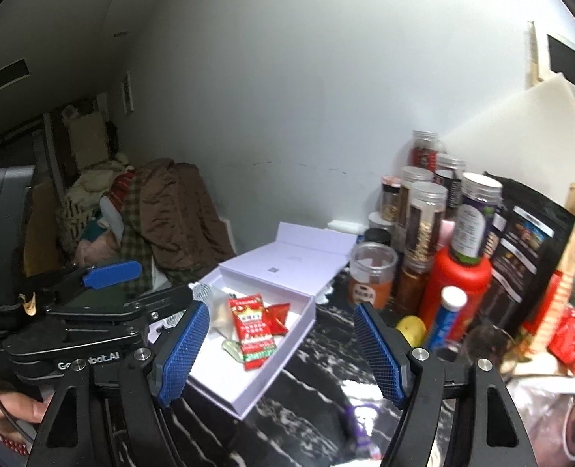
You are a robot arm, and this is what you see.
Report the depth value at the lemon seen at (413, 328). Use mm. Tell me briefly.
=> Depth: 314 millimetres.
Measured from the camera, is point (156, 172) farther than the blue-and-white tube seen at (444, 316)?
=> yes
Could you check which is nearer to the camera, the red bottle seen at (457, 282) or point (355, 275)? Tell me briefly.
=> It's the red bottle seen at (457, 282).
For this image, is point (183, 301) less than 200 millimetres away from the camera?
=> yes
Which one is closer up, point (179, 345) or point (99, 115)? Tell me briefly.
=> Point (179, 345) is in front.
Tell me if point (459, 281) is nearer to the camera than 500 millimetres.
=> yes
